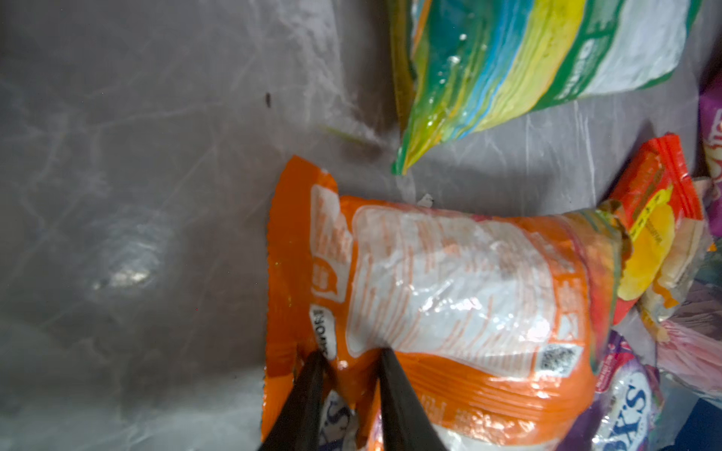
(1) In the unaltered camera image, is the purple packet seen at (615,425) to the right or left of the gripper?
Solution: right
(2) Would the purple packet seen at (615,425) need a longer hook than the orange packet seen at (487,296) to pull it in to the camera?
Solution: yes
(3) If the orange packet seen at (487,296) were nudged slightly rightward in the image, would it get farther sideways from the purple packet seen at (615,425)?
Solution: no
